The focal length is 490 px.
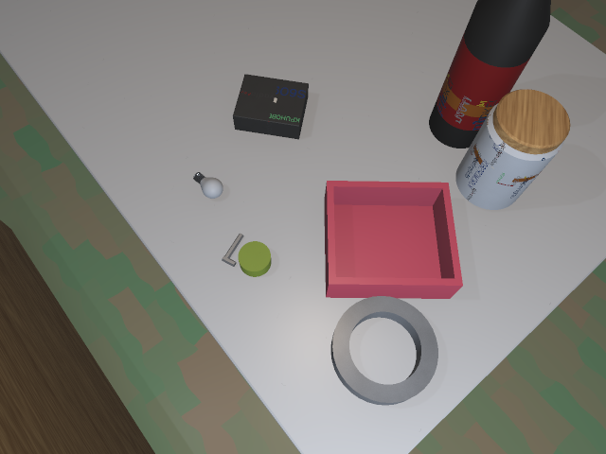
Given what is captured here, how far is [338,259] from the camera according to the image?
1.907 feet

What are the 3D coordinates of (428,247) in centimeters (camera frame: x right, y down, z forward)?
(15.0, 2.4, 59.1)

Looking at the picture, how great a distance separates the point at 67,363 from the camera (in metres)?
1.056

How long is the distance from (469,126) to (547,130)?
0.120 metres

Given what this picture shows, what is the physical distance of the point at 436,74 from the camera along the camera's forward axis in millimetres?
711

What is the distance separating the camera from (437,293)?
0.549 meters

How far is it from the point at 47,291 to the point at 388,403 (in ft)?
3.809

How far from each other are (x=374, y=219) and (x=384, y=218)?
1.3 cm

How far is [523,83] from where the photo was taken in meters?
0.707

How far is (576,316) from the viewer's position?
1.405m

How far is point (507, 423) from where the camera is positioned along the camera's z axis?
4.194 ft

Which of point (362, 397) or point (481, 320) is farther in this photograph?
point (481, 320)

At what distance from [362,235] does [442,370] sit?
177 millimetres

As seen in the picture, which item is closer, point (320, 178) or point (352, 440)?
point (352, 440)

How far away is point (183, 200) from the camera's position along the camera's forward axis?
2.013ft

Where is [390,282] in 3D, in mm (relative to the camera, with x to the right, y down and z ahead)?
(93, 59, 523)

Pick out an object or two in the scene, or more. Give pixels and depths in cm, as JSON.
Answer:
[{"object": "hex key", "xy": [231, 251], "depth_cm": 58.0}, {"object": "bulb", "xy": [209, 185], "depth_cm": 59.4}, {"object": "tray", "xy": [390, 240], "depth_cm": 59.3}, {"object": "cap", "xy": [255, 258], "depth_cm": 56.3}]

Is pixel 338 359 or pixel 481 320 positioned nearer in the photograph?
pixel 338 359
